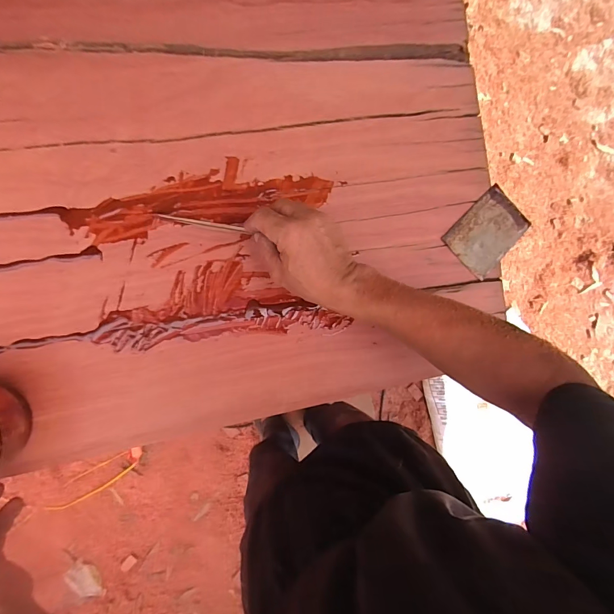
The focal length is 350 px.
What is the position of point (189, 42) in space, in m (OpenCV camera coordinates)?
(-0.142, -0.323, 0.443)

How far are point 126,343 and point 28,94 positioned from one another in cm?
30.0

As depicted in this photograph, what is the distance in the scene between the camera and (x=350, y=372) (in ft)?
1.406

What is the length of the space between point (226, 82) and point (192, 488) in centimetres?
130.9

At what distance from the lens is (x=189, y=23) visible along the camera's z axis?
0.443 meters

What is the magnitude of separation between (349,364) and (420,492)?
15.3 centimetres

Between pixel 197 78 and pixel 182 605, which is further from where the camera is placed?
pixel 182 605

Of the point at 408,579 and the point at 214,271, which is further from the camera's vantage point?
the point at 214,271

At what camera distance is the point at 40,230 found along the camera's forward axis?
1.299ft

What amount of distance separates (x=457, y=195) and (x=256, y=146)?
26.9 centimetres

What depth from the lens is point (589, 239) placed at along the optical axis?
161.7 centimetres

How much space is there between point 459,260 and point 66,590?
1.665 metres

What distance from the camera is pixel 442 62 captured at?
49.0 cm

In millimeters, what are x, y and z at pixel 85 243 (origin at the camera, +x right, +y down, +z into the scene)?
(-247, -71, 404)

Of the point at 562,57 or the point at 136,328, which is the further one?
the point at 562,57

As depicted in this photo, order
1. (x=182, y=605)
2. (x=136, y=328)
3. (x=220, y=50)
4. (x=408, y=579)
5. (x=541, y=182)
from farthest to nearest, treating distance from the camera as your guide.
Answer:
(x=541, y=182), (x=182, y=605), (x=220, y=50), (x=136, y=328), (x=408, y=579)

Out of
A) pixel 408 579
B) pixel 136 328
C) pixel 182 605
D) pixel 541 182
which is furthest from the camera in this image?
pixel 541 182

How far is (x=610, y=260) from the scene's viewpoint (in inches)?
63.41

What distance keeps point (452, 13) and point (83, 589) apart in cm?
180.3

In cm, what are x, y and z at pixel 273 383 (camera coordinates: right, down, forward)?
(-3.9, 9.0, 41.5)

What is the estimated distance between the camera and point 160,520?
127.9 cm

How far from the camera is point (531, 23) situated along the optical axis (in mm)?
1790

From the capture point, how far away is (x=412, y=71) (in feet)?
1.563
